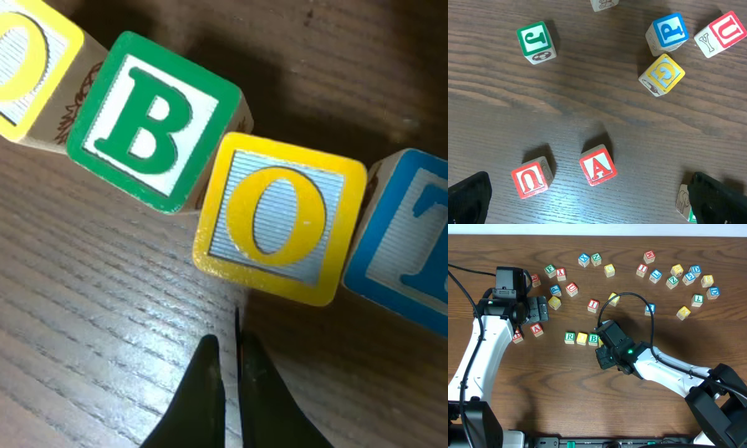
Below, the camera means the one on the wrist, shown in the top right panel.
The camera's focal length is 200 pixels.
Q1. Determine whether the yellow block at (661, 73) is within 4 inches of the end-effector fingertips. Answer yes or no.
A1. No.

